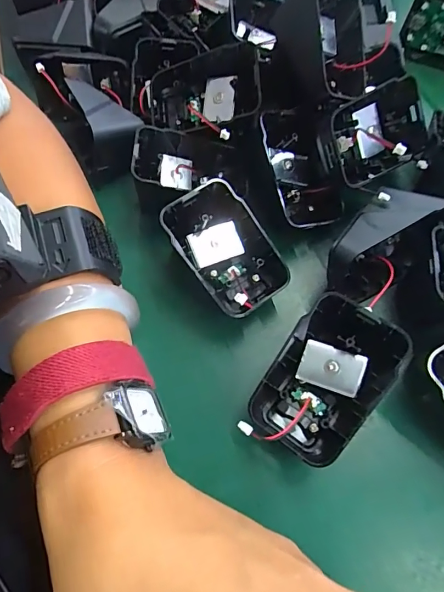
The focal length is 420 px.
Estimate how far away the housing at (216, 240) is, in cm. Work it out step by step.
Endpoints: (185, 194), (260, 306)
Physical size ~ 7.4 cm
Apparent size = sqrt((260 - 185)**2 + (306 - 194)**2) = 135 px
Distance = focal length * physical size / apparent size = 420 * 7.4 / 135 = 23.0 cm
